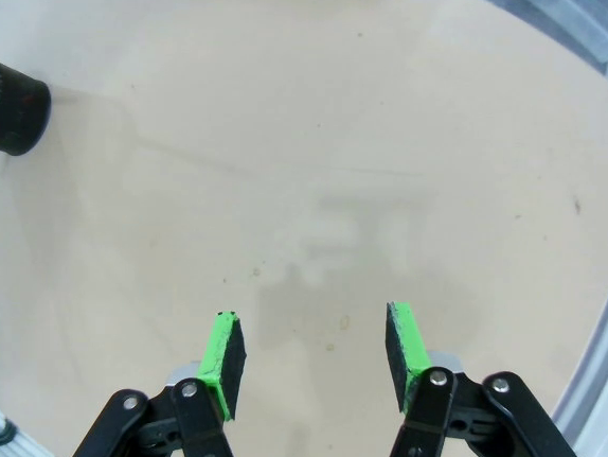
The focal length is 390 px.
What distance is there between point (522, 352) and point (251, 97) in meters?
0.274

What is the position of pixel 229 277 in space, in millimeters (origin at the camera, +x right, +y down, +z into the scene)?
(-53, 35, 271)

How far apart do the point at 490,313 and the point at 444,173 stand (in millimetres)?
104

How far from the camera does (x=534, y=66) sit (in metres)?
0.251

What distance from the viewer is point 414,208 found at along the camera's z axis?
0.846ft

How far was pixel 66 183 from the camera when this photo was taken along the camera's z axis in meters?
0.281

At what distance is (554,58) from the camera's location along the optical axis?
249 mm

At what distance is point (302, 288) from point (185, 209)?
10.3cm

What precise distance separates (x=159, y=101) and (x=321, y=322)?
0.684 feet

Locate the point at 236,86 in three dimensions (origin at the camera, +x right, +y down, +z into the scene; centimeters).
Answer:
(-5.1, -10.8, 27.6)

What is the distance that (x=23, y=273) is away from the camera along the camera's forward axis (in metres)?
0.286

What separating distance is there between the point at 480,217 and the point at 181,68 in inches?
9.84

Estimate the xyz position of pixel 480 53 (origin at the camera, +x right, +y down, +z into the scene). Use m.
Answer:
(0.136, -0.137, 0.258)

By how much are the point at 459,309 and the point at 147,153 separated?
0.256 m

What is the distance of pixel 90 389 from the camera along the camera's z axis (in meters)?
0.273

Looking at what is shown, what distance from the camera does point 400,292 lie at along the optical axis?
0.255 metres

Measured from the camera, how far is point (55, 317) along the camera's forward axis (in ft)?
0.921

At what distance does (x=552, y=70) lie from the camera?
9.79 inches
